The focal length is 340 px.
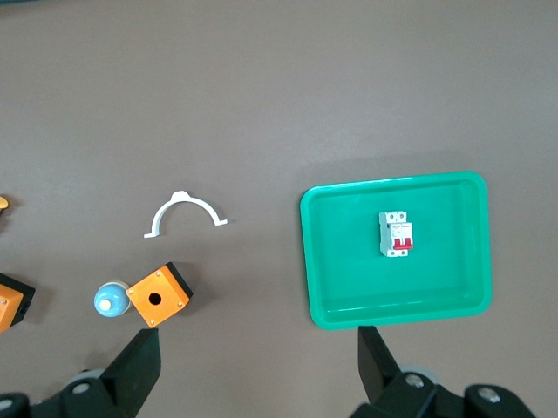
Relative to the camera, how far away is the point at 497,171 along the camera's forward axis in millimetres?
613

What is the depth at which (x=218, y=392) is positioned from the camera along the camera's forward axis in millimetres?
642

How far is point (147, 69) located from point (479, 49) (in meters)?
0.59

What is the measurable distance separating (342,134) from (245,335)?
1.358ft

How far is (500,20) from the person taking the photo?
59.4cm

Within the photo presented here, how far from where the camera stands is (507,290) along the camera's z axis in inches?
24.78

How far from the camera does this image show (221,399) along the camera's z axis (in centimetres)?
64.3

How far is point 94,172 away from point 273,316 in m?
0.42

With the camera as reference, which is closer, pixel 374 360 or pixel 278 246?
pixel 374 360

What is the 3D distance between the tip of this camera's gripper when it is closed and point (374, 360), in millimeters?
62

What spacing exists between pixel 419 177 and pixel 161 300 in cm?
49.1

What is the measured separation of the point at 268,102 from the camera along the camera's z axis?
60.3 centimetres

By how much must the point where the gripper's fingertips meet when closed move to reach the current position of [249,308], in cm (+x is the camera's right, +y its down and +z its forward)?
(-4.8, 12.4, 46.7)

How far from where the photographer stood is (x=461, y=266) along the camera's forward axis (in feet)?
2.05

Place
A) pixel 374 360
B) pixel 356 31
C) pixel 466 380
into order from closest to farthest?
pixel 374 360
pixel 356 31
pixel 466 380

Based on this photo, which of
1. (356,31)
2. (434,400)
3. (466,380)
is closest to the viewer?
(434,400)

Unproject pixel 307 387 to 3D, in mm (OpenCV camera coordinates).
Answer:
(50, 339, 642)

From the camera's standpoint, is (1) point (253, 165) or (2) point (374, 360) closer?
(2) point (374, 360)

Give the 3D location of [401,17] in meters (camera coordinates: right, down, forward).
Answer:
(0.213, -0.342, 0.593)

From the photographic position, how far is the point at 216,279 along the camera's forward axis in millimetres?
626

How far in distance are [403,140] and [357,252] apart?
219 millimetres

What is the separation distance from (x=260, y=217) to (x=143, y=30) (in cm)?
39.2

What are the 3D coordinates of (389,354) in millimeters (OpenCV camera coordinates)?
(40, 53, 123)

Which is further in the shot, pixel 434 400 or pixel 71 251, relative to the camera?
pixel 71 251

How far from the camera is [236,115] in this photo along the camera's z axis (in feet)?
1.98

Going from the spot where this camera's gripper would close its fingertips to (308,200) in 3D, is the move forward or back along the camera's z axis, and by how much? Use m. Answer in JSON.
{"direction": "forward", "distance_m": 0.426}

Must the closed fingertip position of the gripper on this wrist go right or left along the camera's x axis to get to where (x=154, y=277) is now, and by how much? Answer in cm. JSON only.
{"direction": "left", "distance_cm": 20.0}
